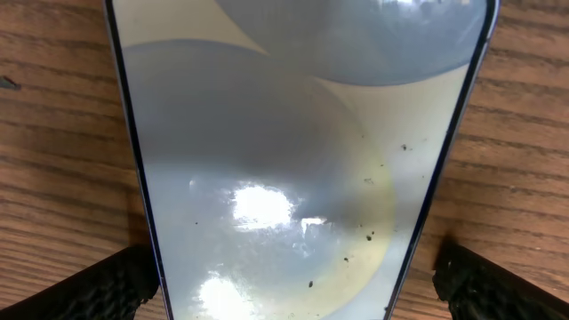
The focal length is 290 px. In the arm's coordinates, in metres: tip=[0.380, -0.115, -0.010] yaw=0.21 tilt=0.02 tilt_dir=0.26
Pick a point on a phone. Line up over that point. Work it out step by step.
Phone: at (295, 98)
Spot straight below the gripper: (282, 262)
Gap right in the picture ≈ 0.003 m
Gap up in the picture ≈ 0.056 m
Picture right, in the arm's axes = (cos(yaw), sin(yaw)) = (cos(0.21), sin(0.21)) = (0.978, 0.208)
Picture up, in the arm's axes = (-sin(yaw), cos(yaw)) = (-0.208, 0.978)
Move = gap right * picture right + gap up * picture up = 0.003 * (0.978, 0.208) + 0.056 * (-0.208, 0.978) = (-0.009, 0.055) m
Target = tip + move = (0.380, -0.115) + (-0.009, 0.055) = (0.371, -0.060) m
Distance to move = sqrt((-0.009)^2 + 0.055^2) = 0.056 m
Lined up already (within 0.02 m)? 0.056 >= 0.02, so no
